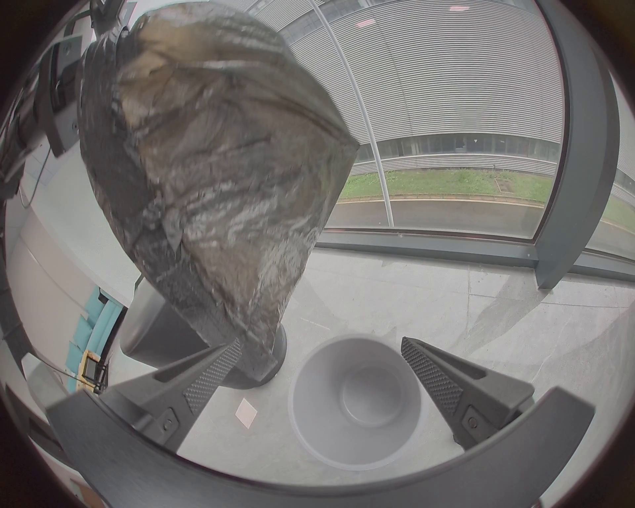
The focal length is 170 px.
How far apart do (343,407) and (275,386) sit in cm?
24.8

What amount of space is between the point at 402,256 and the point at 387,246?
0.234 feet

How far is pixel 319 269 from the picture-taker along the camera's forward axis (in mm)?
758

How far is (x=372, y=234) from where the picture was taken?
69.3 centimetres

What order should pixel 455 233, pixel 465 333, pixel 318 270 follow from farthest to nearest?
pixel 318 270 → pixel 455 233 → pixel 465 333

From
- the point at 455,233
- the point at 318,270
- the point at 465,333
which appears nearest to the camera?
the point at 465,333

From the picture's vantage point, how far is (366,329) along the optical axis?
50.8 cm

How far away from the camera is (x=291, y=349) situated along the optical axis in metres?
0.561

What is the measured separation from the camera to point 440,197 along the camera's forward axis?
17.75 inches

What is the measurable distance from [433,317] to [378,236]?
1.182 feet

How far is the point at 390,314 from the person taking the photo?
50.5 cm

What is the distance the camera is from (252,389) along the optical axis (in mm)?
506

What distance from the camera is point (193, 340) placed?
289mm

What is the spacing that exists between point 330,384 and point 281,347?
8.79 inches

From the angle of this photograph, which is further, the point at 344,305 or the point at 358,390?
the point at 344,305

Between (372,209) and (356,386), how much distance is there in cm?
58.2

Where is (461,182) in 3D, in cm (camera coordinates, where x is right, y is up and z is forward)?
(41.2, 20.8, 37.4)

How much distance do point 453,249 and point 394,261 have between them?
21.8cm

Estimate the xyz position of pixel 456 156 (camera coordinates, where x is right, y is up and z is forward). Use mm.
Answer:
(367, 259, 335)

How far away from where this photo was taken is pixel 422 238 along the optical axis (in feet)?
1.876

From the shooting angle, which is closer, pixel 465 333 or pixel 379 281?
pixel 465 333

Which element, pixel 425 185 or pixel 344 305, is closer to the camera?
pixel 425 185

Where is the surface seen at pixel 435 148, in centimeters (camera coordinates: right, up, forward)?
(31.2, 27.8, 34.9)
